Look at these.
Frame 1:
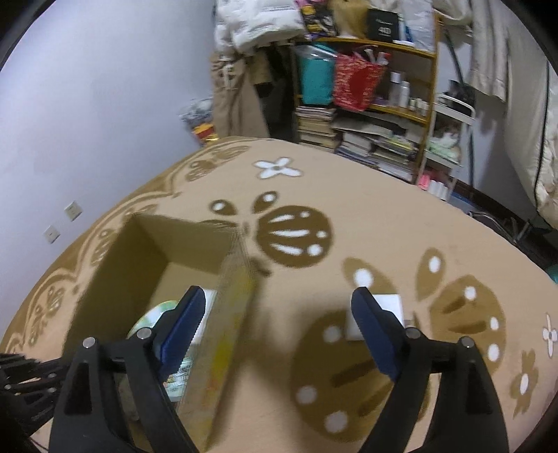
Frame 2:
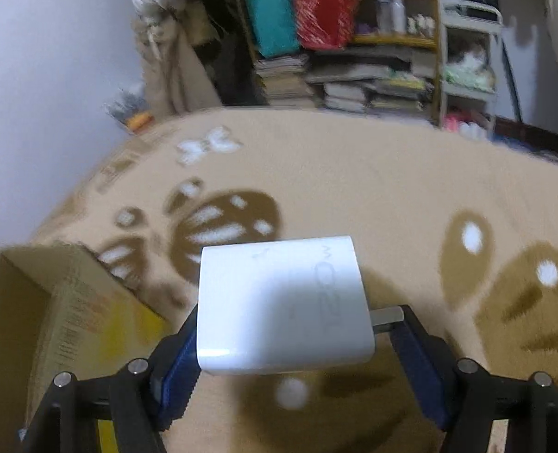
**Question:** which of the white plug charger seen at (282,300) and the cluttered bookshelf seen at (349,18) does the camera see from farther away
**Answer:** The cluttered bookshelf

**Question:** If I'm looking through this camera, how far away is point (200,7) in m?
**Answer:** 0.830 m

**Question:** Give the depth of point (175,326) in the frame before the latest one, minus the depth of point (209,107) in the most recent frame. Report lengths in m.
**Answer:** -1.009 m

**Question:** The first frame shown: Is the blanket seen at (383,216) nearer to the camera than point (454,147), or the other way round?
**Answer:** The blanket seen at (383,216)

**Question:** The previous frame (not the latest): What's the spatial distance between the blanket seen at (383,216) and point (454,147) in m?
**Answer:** 0.794 m

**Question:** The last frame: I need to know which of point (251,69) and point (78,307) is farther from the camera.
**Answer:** Point (251,69)

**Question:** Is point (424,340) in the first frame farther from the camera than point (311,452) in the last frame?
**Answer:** No

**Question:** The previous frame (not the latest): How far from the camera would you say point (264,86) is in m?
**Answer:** 0.989 m

